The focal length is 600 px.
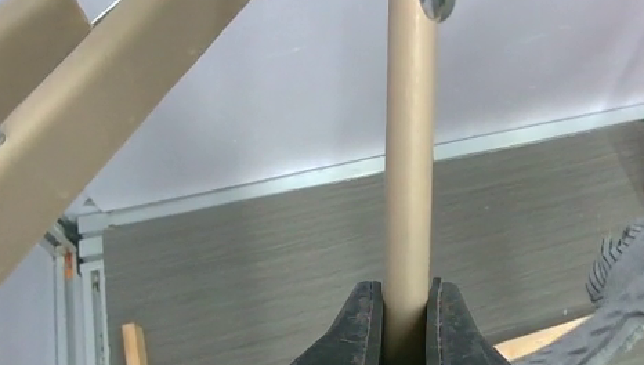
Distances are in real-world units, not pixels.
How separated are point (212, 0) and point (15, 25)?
50 millimetres

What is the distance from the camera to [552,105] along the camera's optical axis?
704mm

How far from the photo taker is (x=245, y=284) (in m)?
0.65

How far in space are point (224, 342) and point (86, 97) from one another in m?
0.50

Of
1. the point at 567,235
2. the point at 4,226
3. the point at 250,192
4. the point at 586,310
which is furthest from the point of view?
the point at 250,192

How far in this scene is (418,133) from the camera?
118 mm

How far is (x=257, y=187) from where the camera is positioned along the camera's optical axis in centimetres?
70.9

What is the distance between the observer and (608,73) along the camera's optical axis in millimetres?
673

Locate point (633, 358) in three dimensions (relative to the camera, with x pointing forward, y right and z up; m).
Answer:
(0.570, 0.323, -0.183)

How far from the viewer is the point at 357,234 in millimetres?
668

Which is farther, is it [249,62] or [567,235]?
[567,235]

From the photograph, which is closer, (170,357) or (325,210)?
(170,357)

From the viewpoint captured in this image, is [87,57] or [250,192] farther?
[250,192]

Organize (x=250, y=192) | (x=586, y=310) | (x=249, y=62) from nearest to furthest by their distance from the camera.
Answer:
1. (x=249, y=62)
2. (x=586, y=310)
3. (x=250, y=192)

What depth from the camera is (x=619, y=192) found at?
0.67 metres

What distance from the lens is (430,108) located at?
0.12m

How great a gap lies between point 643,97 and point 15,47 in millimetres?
748

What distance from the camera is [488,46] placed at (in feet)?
1.96

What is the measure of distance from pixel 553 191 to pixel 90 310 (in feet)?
1.75

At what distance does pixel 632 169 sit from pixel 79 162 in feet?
2.23

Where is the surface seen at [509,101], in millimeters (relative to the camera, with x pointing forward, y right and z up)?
(684, 220, 95)

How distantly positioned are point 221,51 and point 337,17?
10.5 cm

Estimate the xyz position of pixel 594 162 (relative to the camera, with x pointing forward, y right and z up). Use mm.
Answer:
(692, 333, 25)
